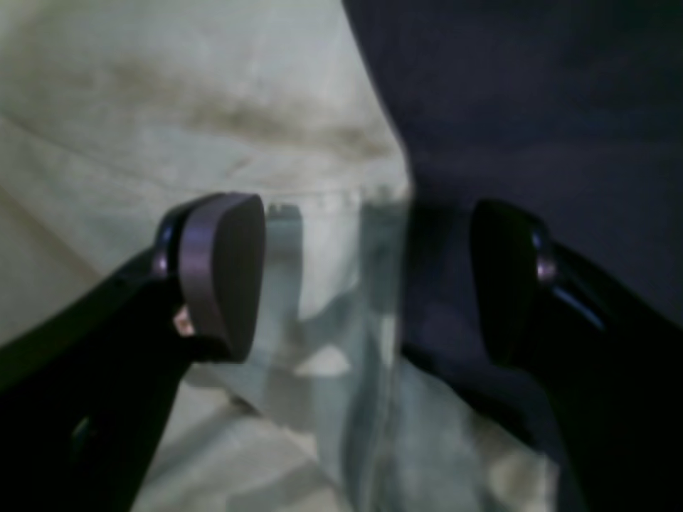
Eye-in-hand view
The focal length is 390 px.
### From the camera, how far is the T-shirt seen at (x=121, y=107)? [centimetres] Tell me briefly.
The estimated depth of the T-shirt seen at (x=121, y=107) from the camera is 15.3 centimetres.

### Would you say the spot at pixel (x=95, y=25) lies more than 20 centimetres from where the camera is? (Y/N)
N.

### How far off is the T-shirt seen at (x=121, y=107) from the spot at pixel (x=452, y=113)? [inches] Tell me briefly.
The spot at pixel (x=452, y=113) and the T-shirt seen at (x=121, y=107) are 5.0 inches apart.

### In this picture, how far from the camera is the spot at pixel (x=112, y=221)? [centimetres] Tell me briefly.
The camera sees the spot at pixel (x=112, y=221) at a depth of 16.2 centimetres.

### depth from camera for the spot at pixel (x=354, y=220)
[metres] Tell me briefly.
In this image, the depth of the spot at pixel (x=354, y=220) is roughly 0.153 metres.

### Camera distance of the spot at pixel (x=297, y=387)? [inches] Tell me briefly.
Along the camera's viewing axis, the spot at pixel (x=297, y=387) is 6.7 inches out.

